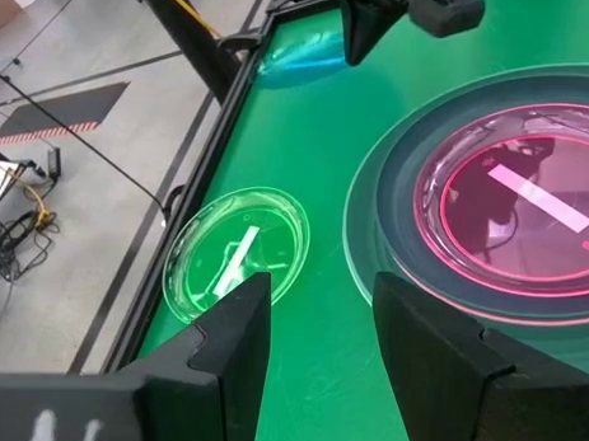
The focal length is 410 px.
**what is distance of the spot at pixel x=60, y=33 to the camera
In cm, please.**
About 429.1 cm

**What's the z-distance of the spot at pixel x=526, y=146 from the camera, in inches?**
About 12.0 in

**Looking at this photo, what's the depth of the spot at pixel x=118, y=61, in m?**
About 3.210 m

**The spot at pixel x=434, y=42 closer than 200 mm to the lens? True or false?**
False

